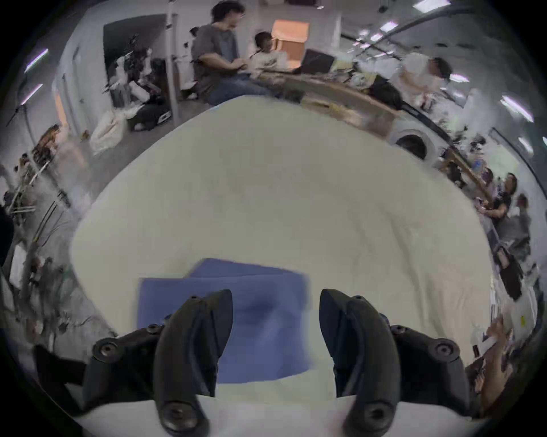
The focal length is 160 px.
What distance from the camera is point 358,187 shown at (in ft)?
1.265

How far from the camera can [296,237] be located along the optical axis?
276 millimetres

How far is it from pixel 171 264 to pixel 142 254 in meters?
0.064

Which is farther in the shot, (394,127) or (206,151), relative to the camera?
(394,127)

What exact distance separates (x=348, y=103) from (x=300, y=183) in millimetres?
1020

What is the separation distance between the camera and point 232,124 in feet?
1.536

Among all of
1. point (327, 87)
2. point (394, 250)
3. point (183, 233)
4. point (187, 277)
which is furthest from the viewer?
point (327, 87)

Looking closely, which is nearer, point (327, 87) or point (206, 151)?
point (206, 151)

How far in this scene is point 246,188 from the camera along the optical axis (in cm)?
31.7

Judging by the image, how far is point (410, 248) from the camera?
30.4 cm

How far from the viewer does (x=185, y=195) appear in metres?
0.286

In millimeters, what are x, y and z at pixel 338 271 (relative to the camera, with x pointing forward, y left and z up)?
(253, -110, -89)

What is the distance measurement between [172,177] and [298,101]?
1479 millimetres

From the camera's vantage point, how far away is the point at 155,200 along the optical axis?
270 millimetres

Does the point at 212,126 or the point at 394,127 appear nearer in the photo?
the point at 212,126

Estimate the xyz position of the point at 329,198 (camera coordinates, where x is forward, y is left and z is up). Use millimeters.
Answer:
(341, -122, 45)

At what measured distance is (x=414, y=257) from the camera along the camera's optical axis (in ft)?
0.951

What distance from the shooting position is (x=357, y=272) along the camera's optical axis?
256 mm

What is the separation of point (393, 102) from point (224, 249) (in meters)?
1.344

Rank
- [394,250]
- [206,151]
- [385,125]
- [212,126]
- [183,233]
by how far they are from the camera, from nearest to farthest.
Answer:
[183,233]
[394,250]
[206,151]
[212,126]
[385,125]

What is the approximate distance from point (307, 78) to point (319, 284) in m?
1.040

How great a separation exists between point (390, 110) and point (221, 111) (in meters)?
1.003

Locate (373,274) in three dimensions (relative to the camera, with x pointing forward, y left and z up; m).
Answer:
(0.257, -0.187, -0.105)
